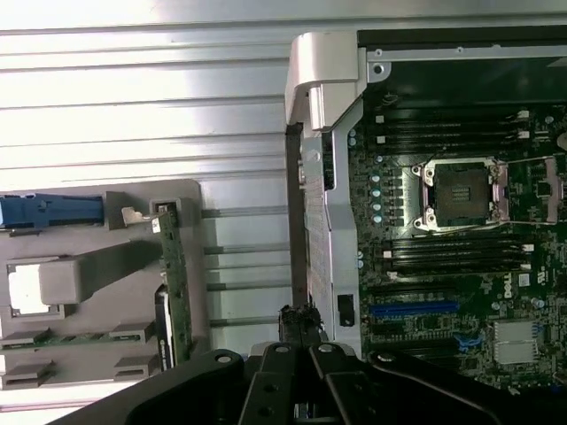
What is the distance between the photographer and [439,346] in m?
0.368

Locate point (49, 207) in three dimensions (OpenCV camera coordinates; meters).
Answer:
(-0.170, -0.007, 0.251)

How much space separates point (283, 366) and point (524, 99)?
0.379 metres

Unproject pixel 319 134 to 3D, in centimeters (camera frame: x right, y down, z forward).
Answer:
(2.4, -5.3, 22.4)

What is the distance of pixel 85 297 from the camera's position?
23.6cm

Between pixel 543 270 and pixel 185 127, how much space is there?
1.350ft

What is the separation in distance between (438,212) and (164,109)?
30.8cm

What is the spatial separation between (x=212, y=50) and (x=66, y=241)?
0.253m

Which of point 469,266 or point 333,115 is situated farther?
point 469,266

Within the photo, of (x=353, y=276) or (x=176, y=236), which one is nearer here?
(x=353, y=276)

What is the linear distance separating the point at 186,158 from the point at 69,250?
0.156 m

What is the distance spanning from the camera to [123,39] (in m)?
0.365

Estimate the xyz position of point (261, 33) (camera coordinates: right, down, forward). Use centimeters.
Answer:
(-2.2, -19.4, 36.6)

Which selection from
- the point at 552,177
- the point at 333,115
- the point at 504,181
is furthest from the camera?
the point at 504,181

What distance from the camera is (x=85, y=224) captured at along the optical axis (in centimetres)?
31.1

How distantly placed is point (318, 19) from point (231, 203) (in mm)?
216

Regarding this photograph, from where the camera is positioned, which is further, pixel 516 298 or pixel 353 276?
pixel 516 298

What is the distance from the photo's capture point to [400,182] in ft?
1.170

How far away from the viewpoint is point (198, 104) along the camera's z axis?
1.210 ft

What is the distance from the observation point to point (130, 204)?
1.205ft

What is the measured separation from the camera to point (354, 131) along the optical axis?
35.2 cm

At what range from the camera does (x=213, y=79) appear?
1.207ft

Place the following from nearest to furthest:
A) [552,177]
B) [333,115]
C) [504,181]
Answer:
[333,115] → [552,177] → [504,181]
